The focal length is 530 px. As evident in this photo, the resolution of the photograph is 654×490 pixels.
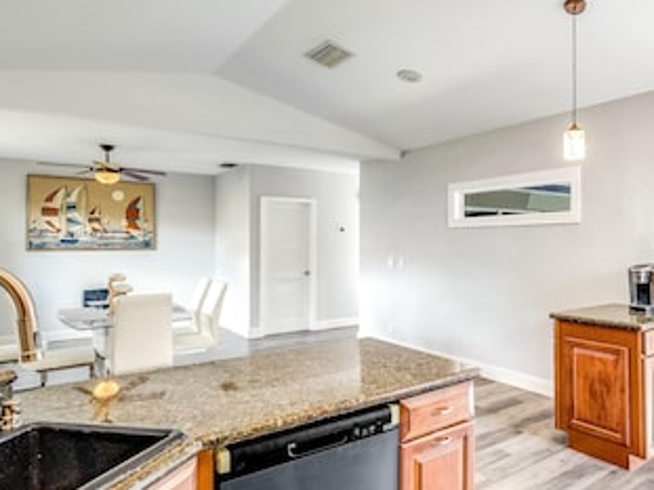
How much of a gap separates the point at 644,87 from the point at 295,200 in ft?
16.9

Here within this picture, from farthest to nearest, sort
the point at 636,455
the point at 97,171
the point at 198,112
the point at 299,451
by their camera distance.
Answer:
the point at 97,171 → the point at 198,112 → the point at 636,455 → the point at 299,451

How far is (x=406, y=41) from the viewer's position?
358 cm

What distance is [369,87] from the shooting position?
4.48m

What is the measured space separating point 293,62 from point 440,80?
1.17m

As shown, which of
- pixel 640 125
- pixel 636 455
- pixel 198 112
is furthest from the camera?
pixel 198 112

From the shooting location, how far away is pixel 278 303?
25.3 feet

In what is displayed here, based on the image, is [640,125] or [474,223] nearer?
[640,125]

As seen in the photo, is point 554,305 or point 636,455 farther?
point 554,305

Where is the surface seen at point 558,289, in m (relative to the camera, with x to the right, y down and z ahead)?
(1.98, 0.37, 4.15)

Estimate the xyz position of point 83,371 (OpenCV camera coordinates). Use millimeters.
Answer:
(-2339, 1280, 5859)

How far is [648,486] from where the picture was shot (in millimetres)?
2600

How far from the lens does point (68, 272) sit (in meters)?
8.04

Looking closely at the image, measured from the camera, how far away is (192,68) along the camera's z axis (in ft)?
15.7

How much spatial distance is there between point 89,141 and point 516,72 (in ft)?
14.4

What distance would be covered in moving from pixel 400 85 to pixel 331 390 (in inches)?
125

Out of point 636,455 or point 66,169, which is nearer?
point 636,455

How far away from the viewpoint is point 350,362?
2.12 metres

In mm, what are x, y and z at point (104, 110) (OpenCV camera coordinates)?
(-1694, -1070, 4692)

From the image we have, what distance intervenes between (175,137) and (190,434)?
172 inches

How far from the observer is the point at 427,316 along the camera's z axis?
5691mm

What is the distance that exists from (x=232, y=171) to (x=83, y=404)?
6607 millimetres

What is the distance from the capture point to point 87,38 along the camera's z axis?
3849 mm
